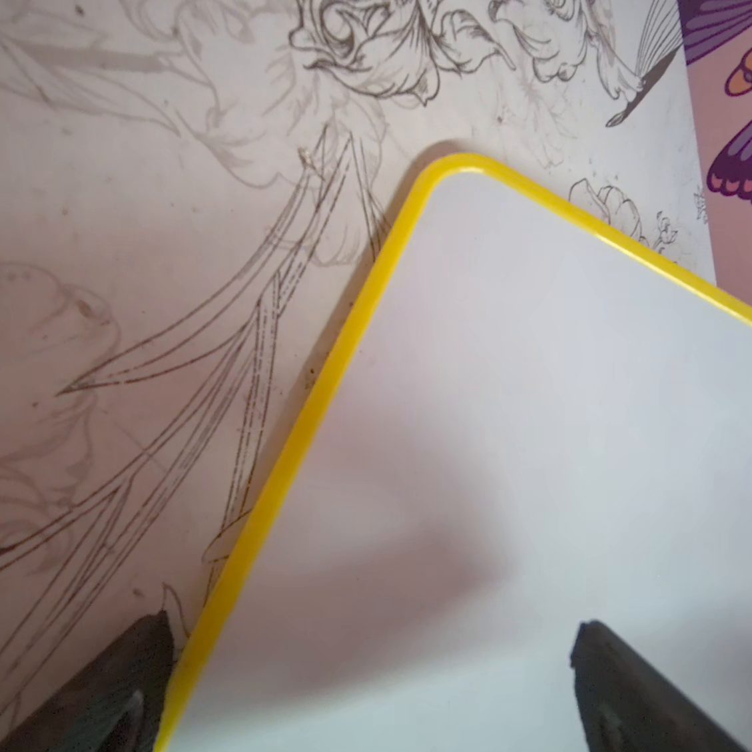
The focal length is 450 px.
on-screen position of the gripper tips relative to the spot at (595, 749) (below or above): above
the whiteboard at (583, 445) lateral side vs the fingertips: right
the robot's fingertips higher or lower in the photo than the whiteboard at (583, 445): lower
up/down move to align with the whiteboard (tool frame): up: 2cm
